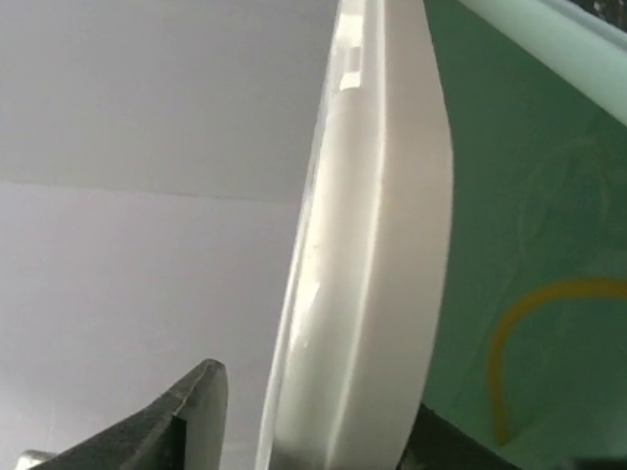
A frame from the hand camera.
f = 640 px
The gap between the jaw tips and the lid at <360, 310> is about 6.3 cm.
